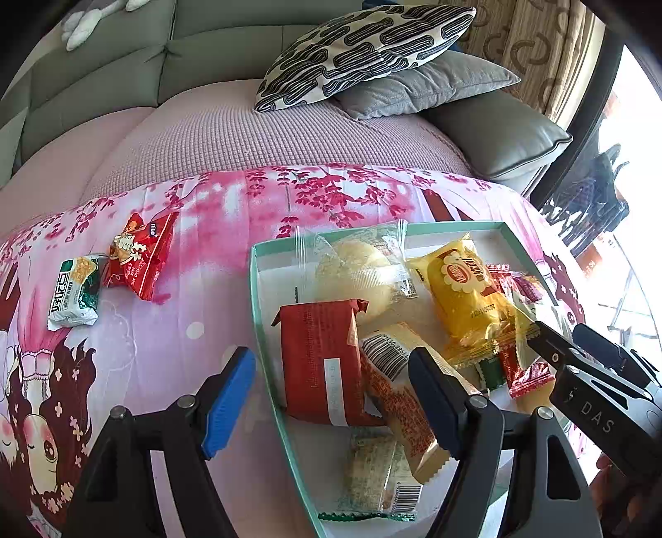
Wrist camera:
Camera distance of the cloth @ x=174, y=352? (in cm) about 15.2 cm
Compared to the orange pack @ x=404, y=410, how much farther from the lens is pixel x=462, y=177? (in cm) about 23.2 cm
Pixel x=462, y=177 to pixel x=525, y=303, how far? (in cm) about 27.6 cm
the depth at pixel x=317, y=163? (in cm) about 30.8 cm
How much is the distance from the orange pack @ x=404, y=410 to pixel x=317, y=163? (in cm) about 30.1 cm
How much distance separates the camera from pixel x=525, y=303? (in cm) about 15.4 cm
